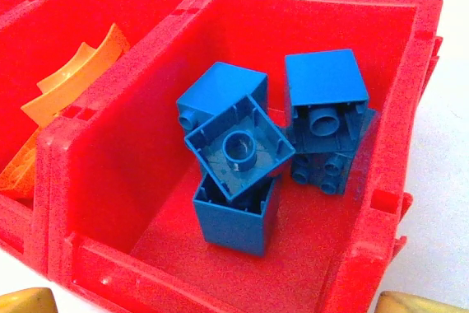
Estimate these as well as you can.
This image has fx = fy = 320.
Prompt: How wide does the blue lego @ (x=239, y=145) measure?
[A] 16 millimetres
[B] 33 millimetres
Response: [B] 33 millimetres

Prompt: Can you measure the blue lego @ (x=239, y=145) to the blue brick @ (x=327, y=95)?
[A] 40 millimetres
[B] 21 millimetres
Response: [A] 40 millimetres

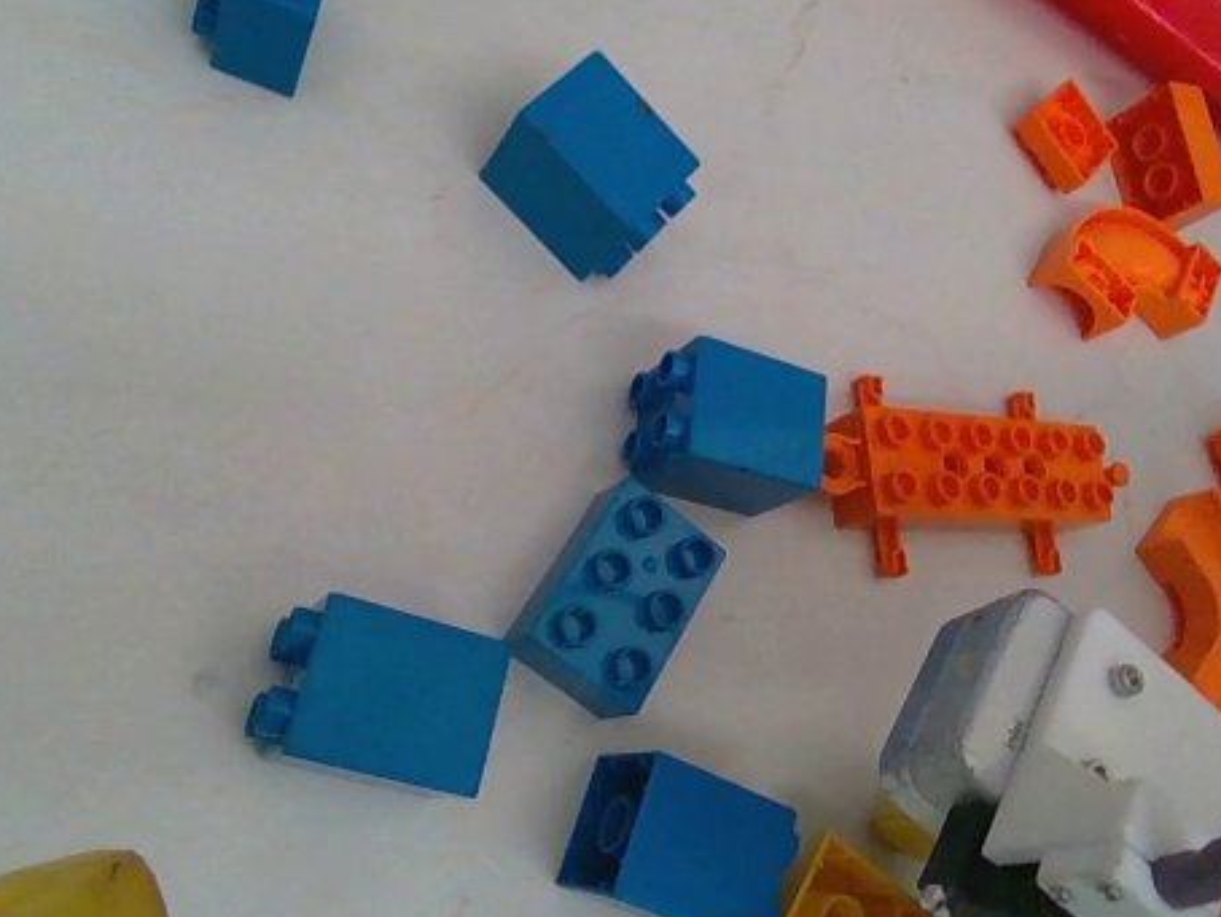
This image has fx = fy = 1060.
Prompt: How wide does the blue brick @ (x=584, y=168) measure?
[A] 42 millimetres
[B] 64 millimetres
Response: [A] 42 millimetres

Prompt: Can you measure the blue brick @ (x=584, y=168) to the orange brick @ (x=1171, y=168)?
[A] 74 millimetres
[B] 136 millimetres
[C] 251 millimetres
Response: [C] 251 millimetres

